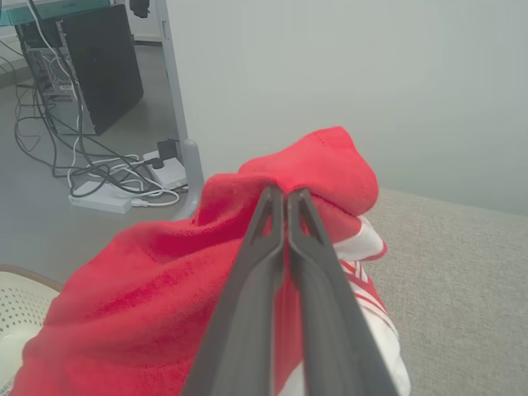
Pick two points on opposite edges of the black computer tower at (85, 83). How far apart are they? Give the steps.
True span: about 43.0 cm
Opposite edges: (70, 15), (97, 134)
Apparent span = sqrt((97 - 70)^2 + (134 - 15)^2) = 122 px
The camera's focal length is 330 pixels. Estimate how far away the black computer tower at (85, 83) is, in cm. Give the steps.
Distance from the camera = focal length * true span / apparent span = 330 * 43.0 / 122 = 116.3 cm
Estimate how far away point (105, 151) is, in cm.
121.2
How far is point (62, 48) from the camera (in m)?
1.04
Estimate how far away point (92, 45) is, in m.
1.22
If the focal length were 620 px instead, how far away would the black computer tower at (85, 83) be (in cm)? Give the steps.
Distance from the camera = focal length * true span / apparent span = 620 * 43.0 / 122 = 218.5 cm
